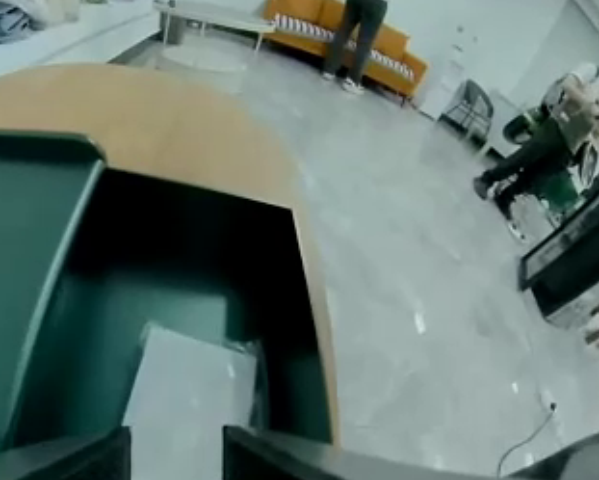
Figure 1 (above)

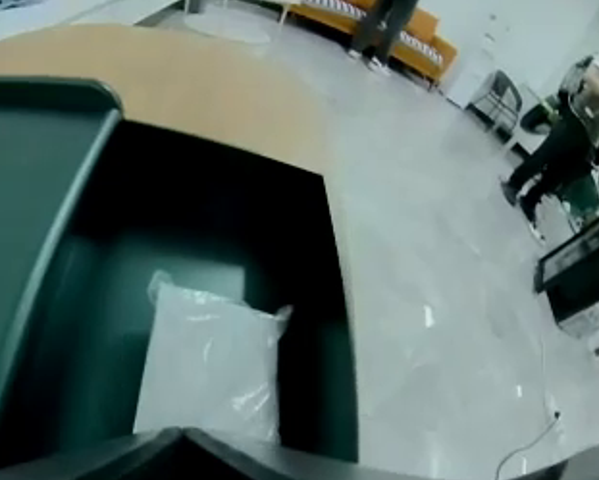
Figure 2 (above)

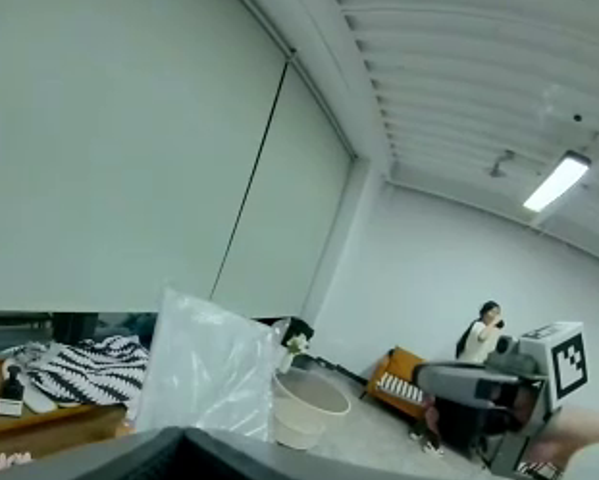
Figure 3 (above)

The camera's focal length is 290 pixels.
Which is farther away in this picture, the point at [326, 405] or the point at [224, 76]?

The point at [326, 405]

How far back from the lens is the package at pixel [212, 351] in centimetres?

Approx. 12.7 cm

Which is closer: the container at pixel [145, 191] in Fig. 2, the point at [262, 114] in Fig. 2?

The container at pixel [145, 191] in Fig. 2

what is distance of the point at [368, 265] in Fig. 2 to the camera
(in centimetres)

Approx. 100.7 cm

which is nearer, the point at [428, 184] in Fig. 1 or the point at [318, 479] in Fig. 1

The point at [318, 479] in Fig. 1

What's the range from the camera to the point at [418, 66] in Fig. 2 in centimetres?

Approx. 309.1 cm

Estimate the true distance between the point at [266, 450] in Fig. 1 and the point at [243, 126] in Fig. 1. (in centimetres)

Approx. 39.1 cm

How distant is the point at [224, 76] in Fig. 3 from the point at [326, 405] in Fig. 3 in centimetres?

Approx. 233.7 cm

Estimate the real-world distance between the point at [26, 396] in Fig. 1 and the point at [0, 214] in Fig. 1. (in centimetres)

Approx. 9.2 cm

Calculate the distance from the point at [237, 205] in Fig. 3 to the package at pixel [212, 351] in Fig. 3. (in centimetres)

Approx. 178.9 cm

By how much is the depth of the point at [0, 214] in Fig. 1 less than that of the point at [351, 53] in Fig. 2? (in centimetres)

275.2 cm

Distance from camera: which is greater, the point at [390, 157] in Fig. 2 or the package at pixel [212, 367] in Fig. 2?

The point at [390, 157] in Fig. 2

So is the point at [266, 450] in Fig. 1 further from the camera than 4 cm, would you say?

Yes

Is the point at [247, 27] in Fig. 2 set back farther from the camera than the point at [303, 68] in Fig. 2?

No

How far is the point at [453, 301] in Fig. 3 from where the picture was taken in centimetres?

Approx. 390.9 cm

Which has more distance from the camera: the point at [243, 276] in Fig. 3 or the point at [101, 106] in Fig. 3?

The point at [243, 276] in Fig. 3

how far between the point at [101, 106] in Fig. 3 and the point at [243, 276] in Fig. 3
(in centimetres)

Approx. 151.2 cm

